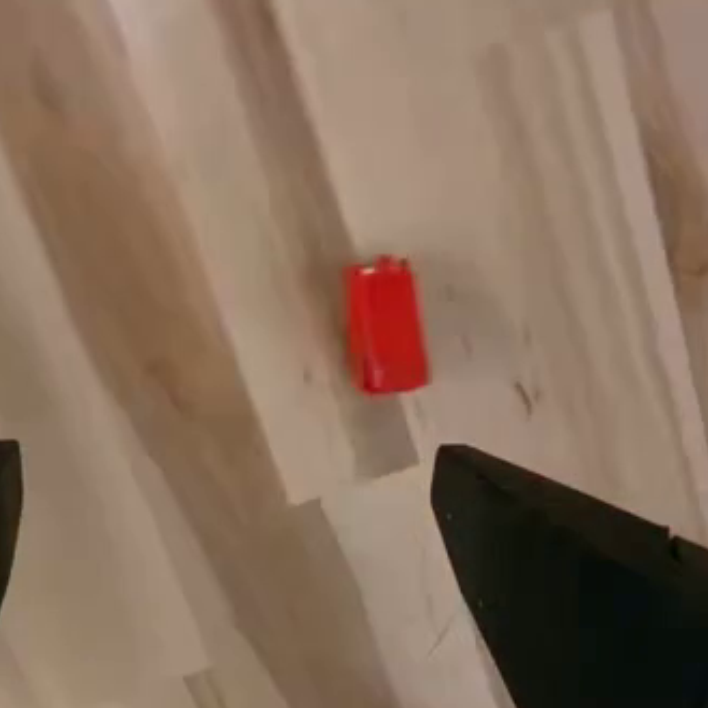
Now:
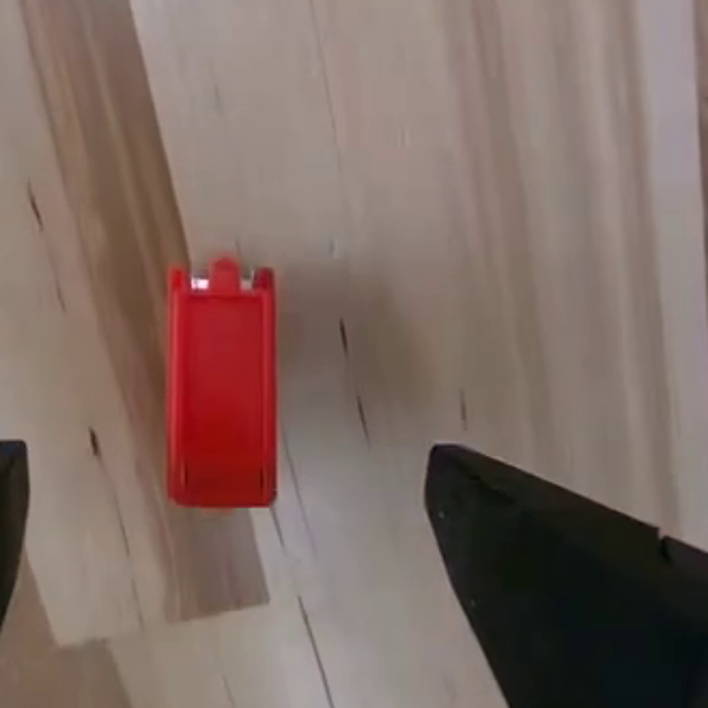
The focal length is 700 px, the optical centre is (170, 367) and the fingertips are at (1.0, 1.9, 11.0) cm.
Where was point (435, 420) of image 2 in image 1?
[509, 342]
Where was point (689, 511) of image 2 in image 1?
[675, 378]
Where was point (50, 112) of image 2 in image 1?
[272, 189]
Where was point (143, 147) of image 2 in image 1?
[325, 201]
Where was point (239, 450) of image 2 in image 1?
[404, 370]
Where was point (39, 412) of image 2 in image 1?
[274, 360]
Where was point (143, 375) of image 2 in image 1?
[331, 330]
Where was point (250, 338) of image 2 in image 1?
[405, 300]
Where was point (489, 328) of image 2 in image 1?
[536, 283]
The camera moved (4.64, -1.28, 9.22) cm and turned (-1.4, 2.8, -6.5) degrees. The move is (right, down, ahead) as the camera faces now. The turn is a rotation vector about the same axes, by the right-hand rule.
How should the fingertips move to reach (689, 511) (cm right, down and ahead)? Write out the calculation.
Same point in image 1: (675, 378)
Lens distortion: small
With the camera's turn undone = (675, 378) rotated by (1.4, -2.8, 6.5) degrees = (621, 414)
Disparity in y = 414 − 511 = -97 px
Pixels from centre = 414 − 367 = 47 px
Depth = (focal length × move down − pixels from centre × move ahead) / disparity = (700 × (-1.28) − 47 × 9.22) / (-97) = (-896 − 433.34) / (-97) = -1329.34 / (-97) = 13.7 cm
Right of the camera ≈ 10.3 cm
Down from the camera ≈ 2.9 cm
Offset = (right, down, depth) − fingertips = (10.3, 2.9, 13.7) − (1.0, 1.9, 11.0) = (9.3, 1.0, 2.7) cm
Would the fingertips close on that exact spot? no
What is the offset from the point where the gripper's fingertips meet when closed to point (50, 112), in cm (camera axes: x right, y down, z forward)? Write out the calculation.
Same point in image 1: (272, 189)
Lens distortion: small
With the camera's turn undone = (272, 189) rotated by (1.4, -2.8, 6.5) degrees = (258, 183)
Disparity in x = 258 − 50 = 208 px
Pixels from centre = 258 − 170 = 88 px
Depth = (focal length × move right − pixels from centre × move ahead) / disparity = (700 × 4.64 − 88 × 9.22) / 208 = (3248 − 811.36) / 208 = 2436.64 / 208 = 11.7 cm
Right of the camera = (x − centre x) × depth / focal length = (50 − 170) × 11.7 / 700 = -2.0 cm
Down from the camera = (y − centre y) × depth / focal length = (112 − 367) × 11.7 / 700 = -4.3 cm
Offset = (right, down, depth) − fingertips = (-2.0, -4.3, 11.7) − (1.0, 1.9, 11.0) = (-3.0, -6.2, 0.7) cm
Would the fingertips close on that exact spot? no
